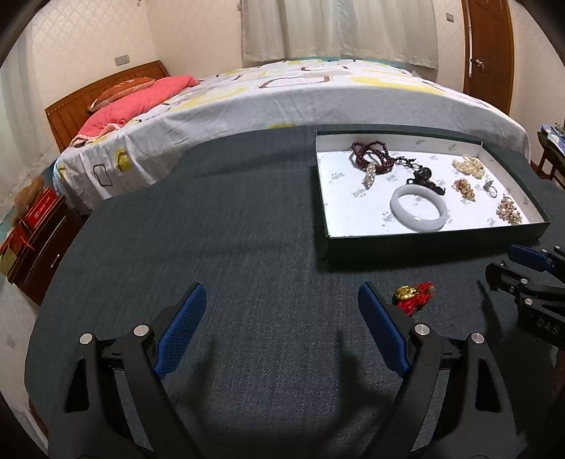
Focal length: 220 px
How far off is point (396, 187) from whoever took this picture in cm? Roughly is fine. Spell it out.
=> twenty-four centimetres
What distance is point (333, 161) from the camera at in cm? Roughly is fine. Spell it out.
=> twenty-nine centimetres
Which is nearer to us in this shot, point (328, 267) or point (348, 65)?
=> point (328, 267)
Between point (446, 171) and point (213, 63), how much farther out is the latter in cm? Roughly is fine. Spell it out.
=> one hundred twenty-one centimetres
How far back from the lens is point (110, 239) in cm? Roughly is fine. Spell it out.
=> twenty-five centimetres
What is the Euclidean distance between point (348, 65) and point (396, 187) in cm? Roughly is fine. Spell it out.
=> one hundred sixteen centimetres
